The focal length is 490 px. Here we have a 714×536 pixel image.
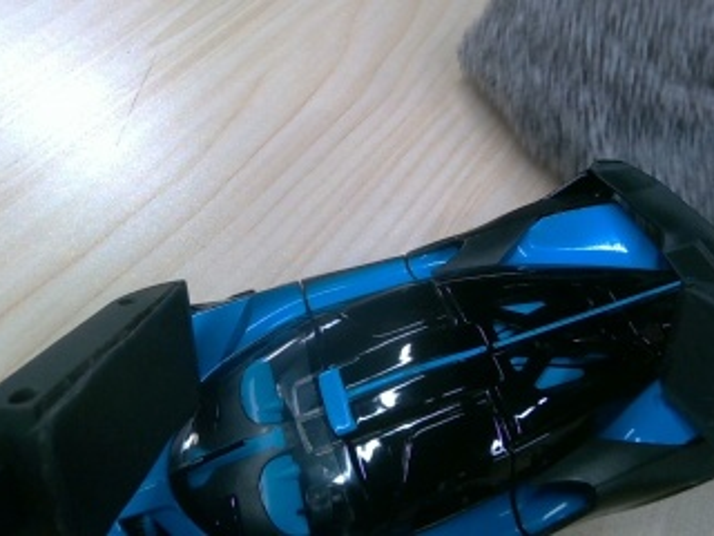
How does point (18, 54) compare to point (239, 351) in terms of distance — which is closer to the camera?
point (239, 351)

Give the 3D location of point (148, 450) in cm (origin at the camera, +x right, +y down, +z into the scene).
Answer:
(-3.1, 2.7, 7.3)

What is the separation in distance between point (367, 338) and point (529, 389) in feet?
0.103

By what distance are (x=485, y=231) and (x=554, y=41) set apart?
0.244ft

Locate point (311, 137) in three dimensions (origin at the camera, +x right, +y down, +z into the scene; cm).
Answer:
(-1.5, -4.4, 16.3)

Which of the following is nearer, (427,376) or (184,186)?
(427,376)

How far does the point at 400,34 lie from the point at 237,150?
0.084 meters

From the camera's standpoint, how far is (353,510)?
0.268 feet

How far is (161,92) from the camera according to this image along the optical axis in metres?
0.175

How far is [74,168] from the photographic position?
6.20 inches

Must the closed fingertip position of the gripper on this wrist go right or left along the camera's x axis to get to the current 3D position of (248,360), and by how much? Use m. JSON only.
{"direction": "left", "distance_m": 0.037}

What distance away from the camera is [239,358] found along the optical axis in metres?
0.099

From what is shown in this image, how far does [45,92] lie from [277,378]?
5.87 inches

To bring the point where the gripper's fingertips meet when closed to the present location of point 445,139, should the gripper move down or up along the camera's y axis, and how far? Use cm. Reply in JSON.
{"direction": "up", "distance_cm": 5.1}

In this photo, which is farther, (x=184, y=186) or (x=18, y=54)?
(x=18, y=54)

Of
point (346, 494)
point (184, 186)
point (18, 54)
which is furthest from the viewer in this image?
point (18, 54)

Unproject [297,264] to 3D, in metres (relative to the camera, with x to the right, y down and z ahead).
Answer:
(-0.016, -0.001, 0.138)

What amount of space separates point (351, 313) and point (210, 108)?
0.109m

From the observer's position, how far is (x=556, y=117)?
0.145 metres

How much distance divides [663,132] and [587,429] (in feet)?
0.315

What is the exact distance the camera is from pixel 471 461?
3.23 inches

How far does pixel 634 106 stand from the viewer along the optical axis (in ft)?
0.445

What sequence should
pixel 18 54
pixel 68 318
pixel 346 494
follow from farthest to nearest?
pixel 18 54, pixel 68 318, pixel 346 494

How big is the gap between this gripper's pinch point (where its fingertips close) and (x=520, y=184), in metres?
0.064

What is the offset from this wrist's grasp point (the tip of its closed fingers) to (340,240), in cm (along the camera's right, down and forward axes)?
(-2.0, -1.6, 2.9)

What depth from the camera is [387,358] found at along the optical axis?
0.088 m

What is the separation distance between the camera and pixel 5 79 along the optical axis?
0.588 feet
